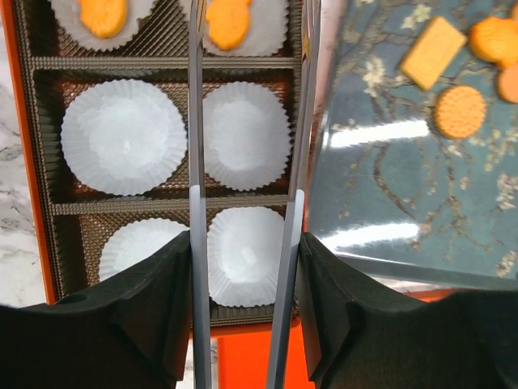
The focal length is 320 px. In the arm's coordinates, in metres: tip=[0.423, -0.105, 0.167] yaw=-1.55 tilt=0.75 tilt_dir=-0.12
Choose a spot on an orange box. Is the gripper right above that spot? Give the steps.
Orange box: at (36, 163)
Where the gripper would land: (235, 205)
Gap right in the picture ≈ -0.143 m
Gap up in the picture ≈ 0.033 m
Picture right, in the arm's axes = (cos(yaw), sin(yaw)) = (cos(-1.55), sin(-1.55)) = (0.021, -1.000)
Picture up, in the arm's axes = (-sin(yaw), cos(yaw)) = (1.000, 0.021)
Move = gap right · picture right + gap up · picture up = -0.143 · (0.021, -1.000) + 0.033 · (1.000, 0.021) = (0.030, 0.144) m
Goal = tip + move = (0.423, -0.105) + (0.030, 0.144) = (0.453, 0.039) m
Length of the move = √(0.030² + 0.144²) = 0.147 m
Lined up (within 0.02 m)? 0.147 ≥ 0.02, so no
